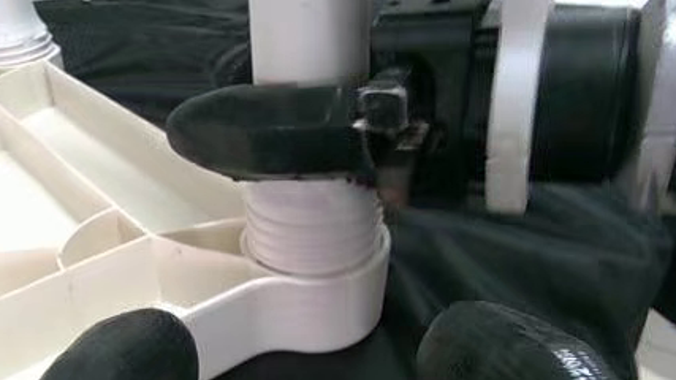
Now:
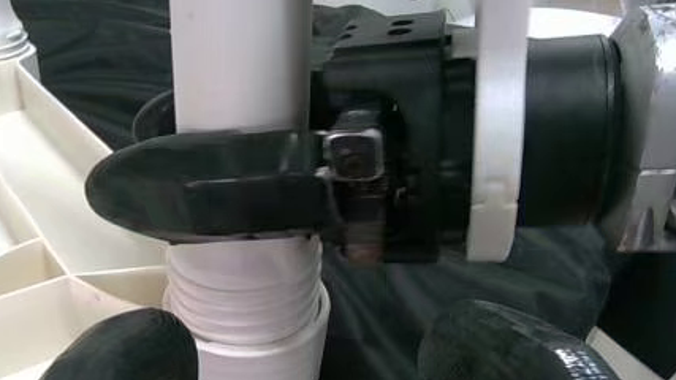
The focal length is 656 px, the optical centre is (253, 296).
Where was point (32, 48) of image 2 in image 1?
[56, 48]
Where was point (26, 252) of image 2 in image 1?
[103, 220]
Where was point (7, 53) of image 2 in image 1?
[34, 53]
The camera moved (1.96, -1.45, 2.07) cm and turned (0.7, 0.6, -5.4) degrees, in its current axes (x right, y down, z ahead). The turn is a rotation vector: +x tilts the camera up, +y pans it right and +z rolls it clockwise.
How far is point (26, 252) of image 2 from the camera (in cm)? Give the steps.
In image 1: (103, 220)
Lens distortion: small
With the camera's turn undone = (103, 220) rotated by (-0.7, -0.6, 5.4) degrees = (103, 214)
Parallax in x = 103 - 26 = 77 px
Pixels from centre = 103 - 253 = -150 px
Depth = (focal length * move right - pixels from centre * move ahead) / parallax = (656 * 1.96 - (-150) * 2.07) / 77 = (1285.76 - (-310.5)) / 77 = 1596.26 / 77 = 20.7 cm
